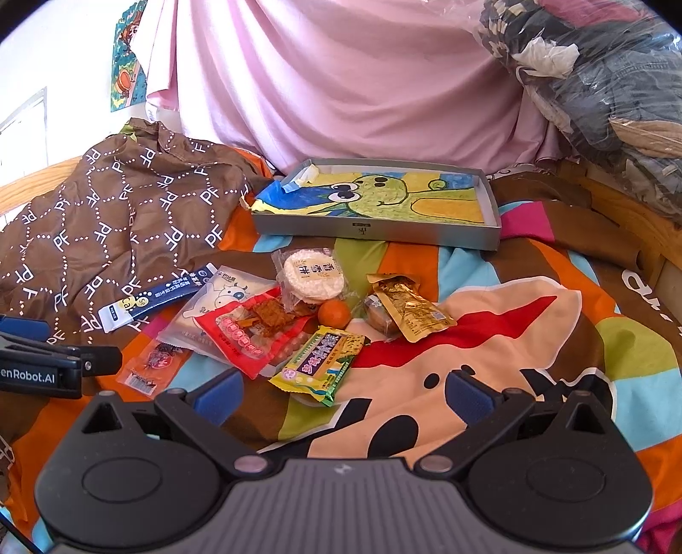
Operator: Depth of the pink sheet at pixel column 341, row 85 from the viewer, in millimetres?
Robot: 552 millimetres
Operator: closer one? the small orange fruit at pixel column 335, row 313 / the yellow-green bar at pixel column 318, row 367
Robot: the yellow-green bar
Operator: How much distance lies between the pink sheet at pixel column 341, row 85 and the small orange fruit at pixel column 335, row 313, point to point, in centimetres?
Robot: 49.9 centimetres
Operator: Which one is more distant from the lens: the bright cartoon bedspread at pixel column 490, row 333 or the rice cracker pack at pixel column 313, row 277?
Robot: the rice cracker pack
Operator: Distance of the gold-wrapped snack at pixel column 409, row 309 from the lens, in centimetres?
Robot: 32.8 centimetres
